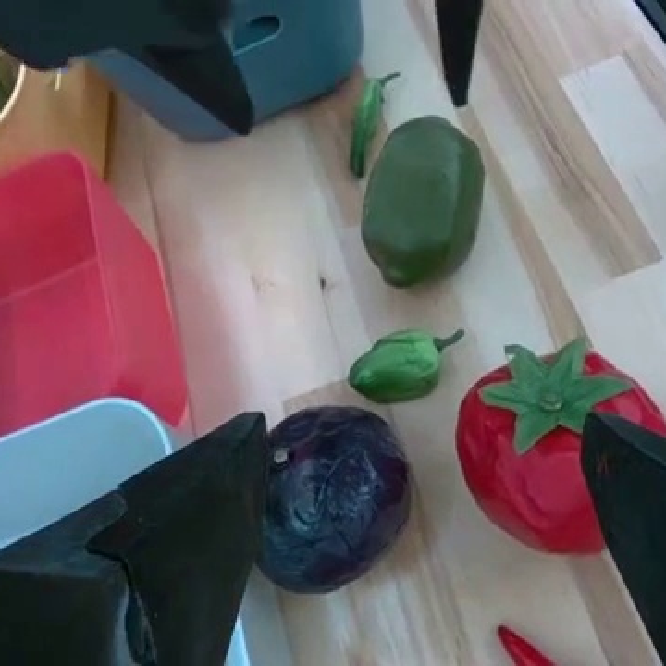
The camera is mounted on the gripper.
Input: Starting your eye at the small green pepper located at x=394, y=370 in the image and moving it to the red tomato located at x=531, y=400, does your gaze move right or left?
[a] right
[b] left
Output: a
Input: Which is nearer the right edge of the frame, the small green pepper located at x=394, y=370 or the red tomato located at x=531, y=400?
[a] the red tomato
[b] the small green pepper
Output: a
